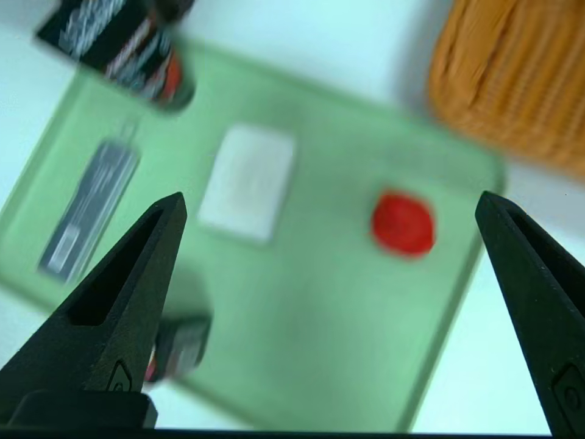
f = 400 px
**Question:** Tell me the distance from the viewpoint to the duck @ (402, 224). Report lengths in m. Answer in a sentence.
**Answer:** From the viewpoint of this photo, the duck @ (402, 224) is 0.278 m away.

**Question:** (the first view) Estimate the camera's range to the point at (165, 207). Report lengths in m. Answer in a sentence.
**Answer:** From the lens, the point at (165, 207) is about 0.118 m away.

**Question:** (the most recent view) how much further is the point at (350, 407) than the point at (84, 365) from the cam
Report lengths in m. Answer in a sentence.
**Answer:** The front-to-back separation from the point at (84, 365) back to the point at (350, 407) is 0.218 m.

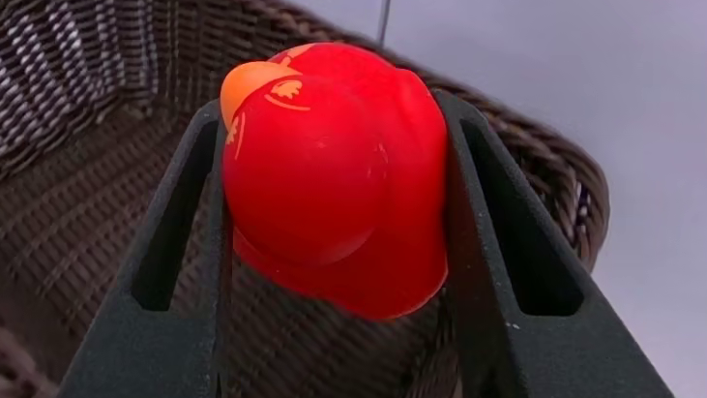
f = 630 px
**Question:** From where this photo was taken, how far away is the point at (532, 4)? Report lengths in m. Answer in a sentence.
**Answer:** The range from the camera to the point at (532, 4) is 0.240 m.

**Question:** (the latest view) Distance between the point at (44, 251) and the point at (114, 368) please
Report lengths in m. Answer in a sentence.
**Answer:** The direct distance between the point at (44, 251) and the point at (114, 368) works out to 0.284 m.

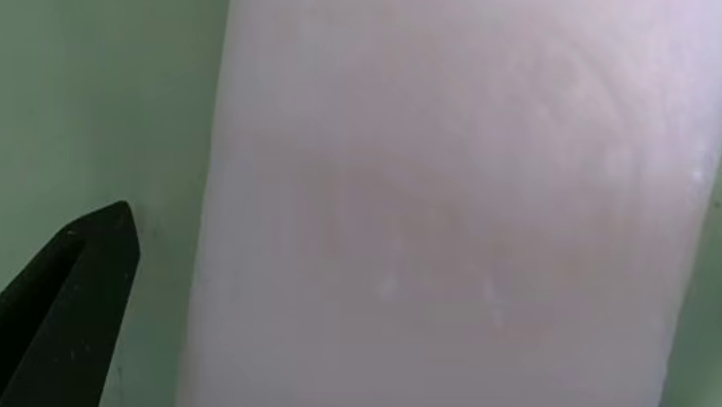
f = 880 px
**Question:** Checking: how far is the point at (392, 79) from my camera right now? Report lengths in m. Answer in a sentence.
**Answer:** In camera coordinates, the point at (392, 79) has a depth of 0.104 m.

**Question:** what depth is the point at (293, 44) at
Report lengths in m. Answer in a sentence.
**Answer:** By my estimate, the point at (293, 44) is 0.105 m from the camera.

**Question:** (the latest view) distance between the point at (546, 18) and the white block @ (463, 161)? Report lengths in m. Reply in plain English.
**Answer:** Straight-line distance, the point at (546, 18) to the white block @ (463, 161): 0.019 m.

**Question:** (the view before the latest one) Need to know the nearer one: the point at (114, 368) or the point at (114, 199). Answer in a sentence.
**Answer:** In the depth comparison of the point at (114, 368) and the point at (114, 199), the closer one is the point at (114, 368).

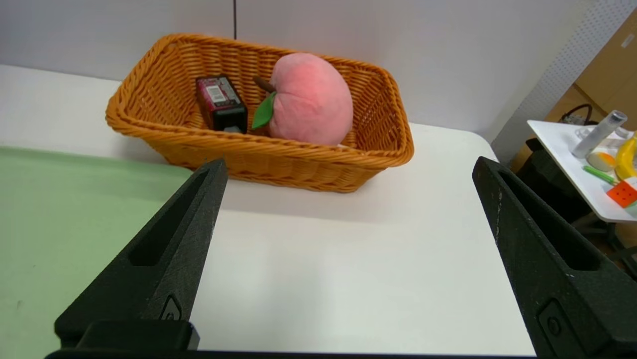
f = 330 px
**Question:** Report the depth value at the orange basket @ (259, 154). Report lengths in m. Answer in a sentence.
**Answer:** The estimated depth of the orange basket @ (259, 154) from the camera is 0.318 m.

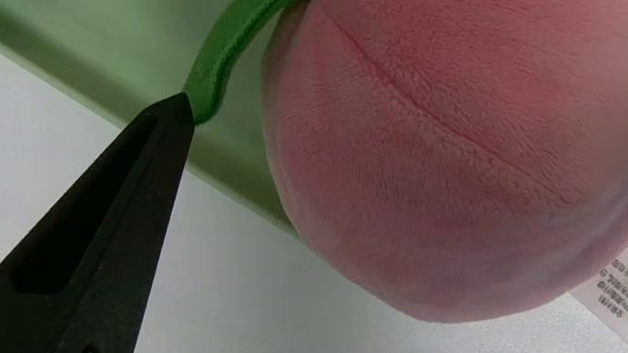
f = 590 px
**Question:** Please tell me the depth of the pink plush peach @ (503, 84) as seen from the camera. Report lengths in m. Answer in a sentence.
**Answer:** Measured from the camera, the pink plush peach @ (503, 84) is 0.096 m away.

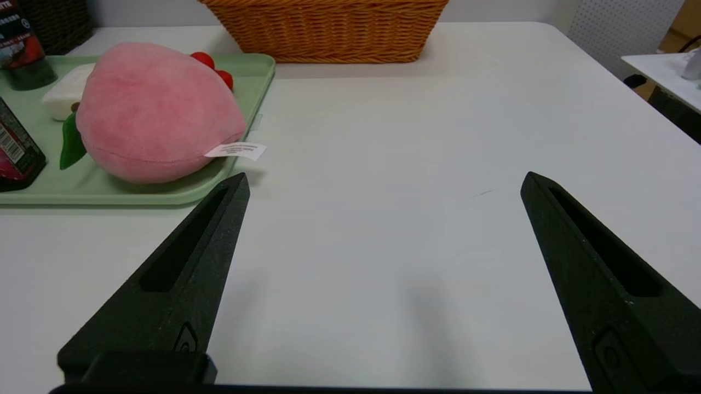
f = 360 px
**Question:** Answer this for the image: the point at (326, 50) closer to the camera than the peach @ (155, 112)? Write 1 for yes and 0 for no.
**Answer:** 0

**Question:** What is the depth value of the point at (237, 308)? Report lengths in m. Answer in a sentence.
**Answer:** The point at (237, 308) has a depth from the camera of 0.190 m.

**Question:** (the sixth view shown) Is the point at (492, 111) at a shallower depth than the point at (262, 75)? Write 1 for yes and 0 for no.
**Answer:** 1

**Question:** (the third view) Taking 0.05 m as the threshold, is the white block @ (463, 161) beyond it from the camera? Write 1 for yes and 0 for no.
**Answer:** 1

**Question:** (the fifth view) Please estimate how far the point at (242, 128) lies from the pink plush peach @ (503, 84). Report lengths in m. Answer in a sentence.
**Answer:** The point at (242, 128) and the pink plush peach @ (503, 84) sit about 0.102 m from each other.

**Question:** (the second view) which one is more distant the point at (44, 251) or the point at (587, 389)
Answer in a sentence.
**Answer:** When the point at (44, 251) and the point at (587, 389) are compared by camera distance, the farther is the point at (44, 251).

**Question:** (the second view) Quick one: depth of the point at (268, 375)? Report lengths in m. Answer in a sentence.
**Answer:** From where the picture was taken, the point at (268, 375) is about 0.303 m away.

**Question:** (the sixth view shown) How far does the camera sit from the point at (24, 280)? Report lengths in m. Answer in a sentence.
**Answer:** The estimated depth of the point at (24, 280) from the camera is 0.207 m.

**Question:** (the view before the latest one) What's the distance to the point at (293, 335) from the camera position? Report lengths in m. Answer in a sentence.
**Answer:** From the lens, the point at (293, 335) is about 0.199 m away.

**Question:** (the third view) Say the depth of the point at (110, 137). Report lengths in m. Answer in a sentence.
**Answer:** The image puts the point at (110, 137) at a depth of 0.136 m.

